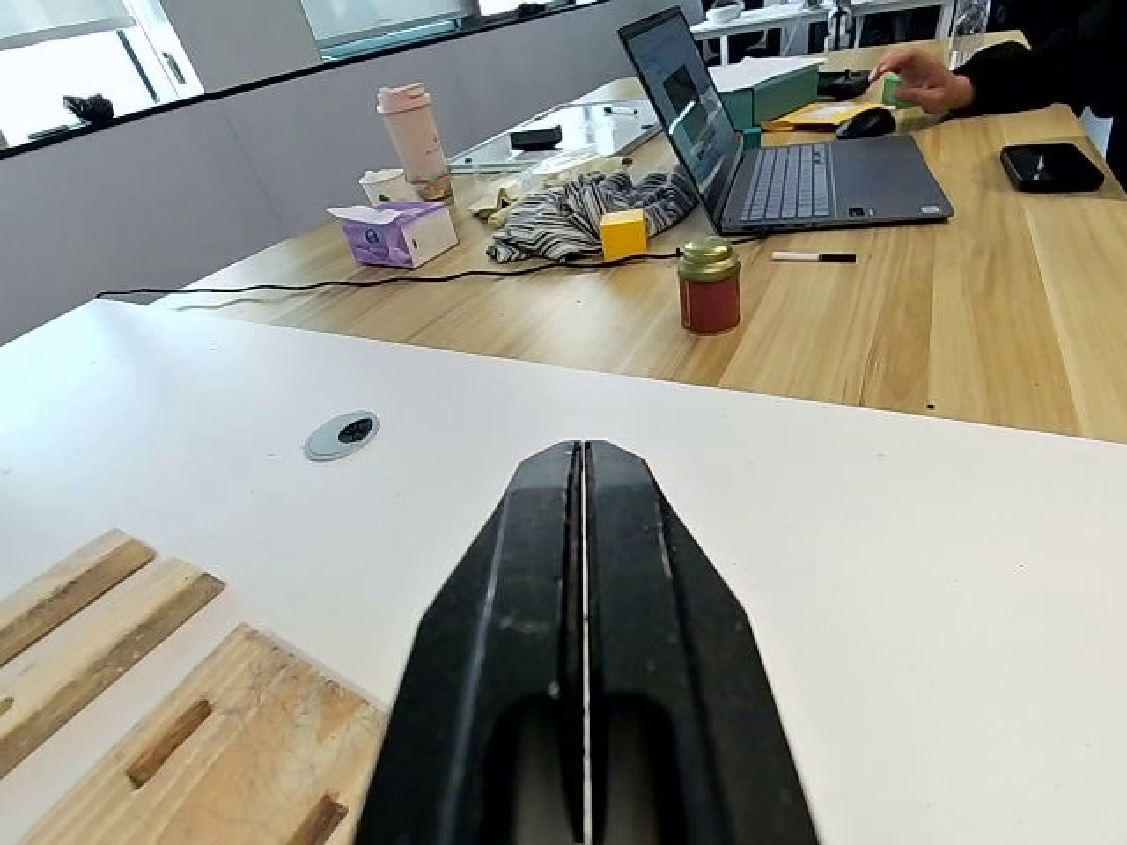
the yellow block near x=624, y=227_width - 5 centimetres
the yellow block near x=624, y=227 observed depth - 62 centimetres
